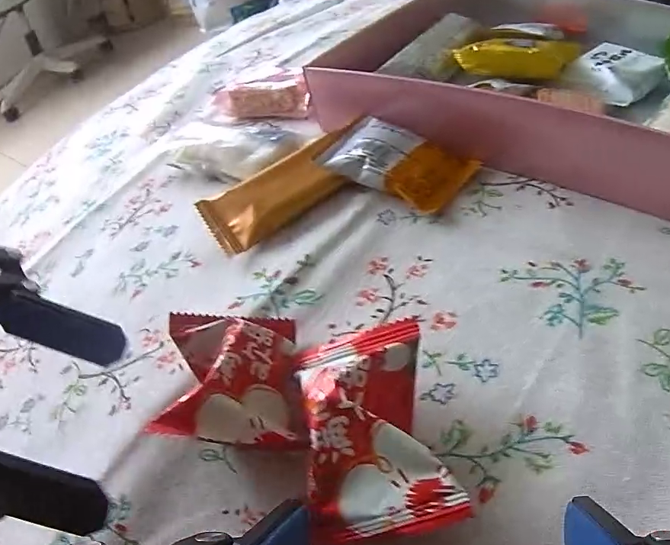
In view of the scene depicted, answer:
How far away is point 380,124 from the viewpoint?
303 millimetres

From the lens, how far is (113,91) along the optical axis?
68.28 inches

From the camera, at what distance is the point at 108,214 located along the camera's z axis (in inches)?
14.15

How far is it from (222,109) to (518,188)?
0.240 meters

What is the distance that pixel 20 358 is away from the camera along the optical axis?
27.7cm

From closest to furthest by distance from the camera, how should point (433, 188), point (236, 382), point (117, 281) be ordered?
point (236, 382) < point (433, 188) < point (117, 281)

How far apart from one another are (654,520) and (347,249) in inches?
6.81

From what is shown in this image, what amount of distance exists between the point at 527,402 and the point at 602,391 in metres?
0.027

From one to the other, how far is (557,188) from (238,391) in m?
0.183

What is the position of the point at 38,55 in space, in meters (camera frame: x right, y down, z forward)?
(-1.257, -0.938, 2.027)

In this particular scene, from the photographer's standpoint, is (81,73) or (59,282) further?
(81,73)

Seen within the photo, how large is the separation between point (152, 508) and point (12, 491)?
0.239 ft

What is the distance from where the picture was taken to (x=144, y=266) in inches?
11.77

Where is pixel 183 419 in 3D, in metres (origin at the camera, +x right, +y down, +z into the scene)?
(-0.049, 0.045, 0.173)

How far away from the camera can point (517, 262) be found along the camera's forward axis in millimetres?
232

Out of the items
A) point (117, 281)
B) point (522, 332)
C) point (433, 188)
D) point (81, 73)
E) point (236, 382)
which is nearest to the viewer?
point (236, 382)

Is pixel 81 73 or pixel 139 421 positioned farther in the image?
pixel 81 73

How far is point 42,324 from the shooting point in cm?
20.1

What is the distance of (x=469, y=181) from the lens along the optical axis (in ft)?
0.925

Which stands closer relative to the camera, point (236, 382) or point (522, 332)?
point (236, 382)

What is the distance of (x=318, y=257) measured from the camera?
0.853 ft

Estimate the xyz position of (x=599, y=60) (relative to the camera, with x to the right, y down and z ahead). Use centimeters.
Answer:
(16.0, -14.3, 32.0)

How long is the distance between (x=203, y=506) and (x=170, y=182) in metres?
0.236
